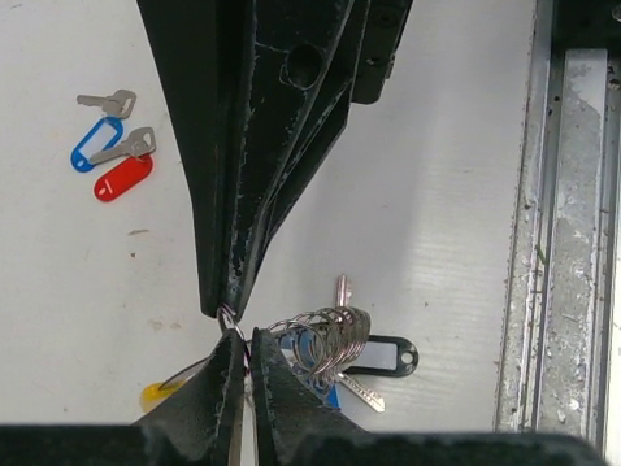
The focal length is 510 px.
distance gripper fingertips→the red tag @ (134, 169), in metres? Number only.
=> 0.25
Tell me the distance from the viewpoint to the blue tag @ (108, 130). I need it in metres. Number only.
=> 0.38
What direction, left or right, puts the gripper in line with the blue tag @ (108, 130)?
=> left
